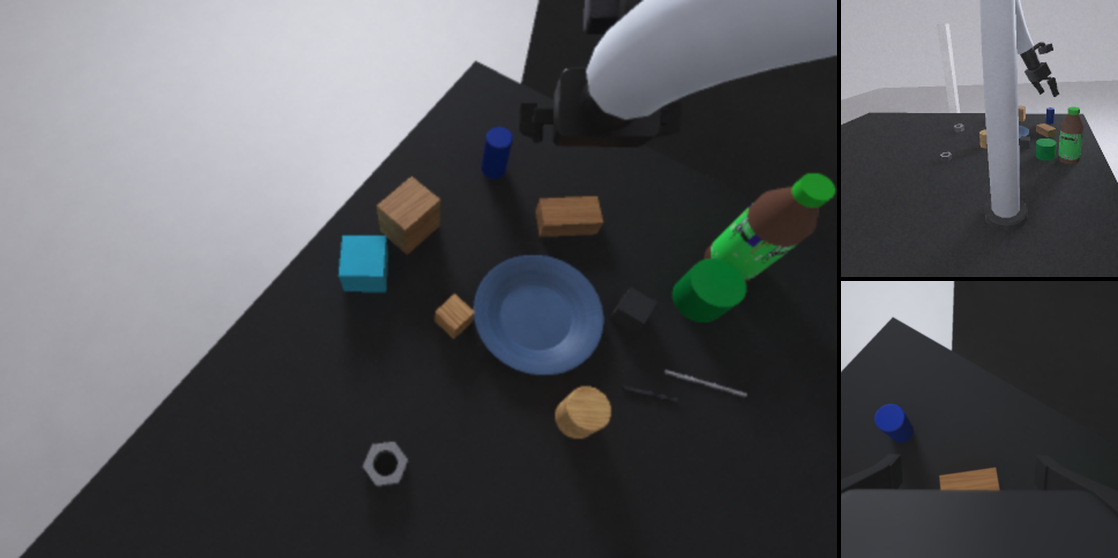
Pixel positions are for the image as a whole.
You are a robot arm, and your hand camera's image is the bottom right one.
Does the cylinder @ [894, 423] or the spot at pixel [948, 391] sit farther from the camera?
the spot at pixel [948, 391]
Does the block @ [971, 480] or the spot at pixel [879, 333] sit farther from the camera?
the spot at pixel [879, 333]
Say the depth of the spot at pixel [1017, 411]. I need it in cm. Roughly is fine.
31 centimetres
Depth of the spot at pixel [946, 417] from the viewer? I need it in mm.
295 millimetres
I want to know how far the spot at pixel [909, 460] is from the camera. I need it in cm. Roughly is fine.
27 centimetres
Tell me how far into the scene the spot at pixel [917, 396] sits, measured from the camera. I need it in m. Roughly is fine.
0.30 metres
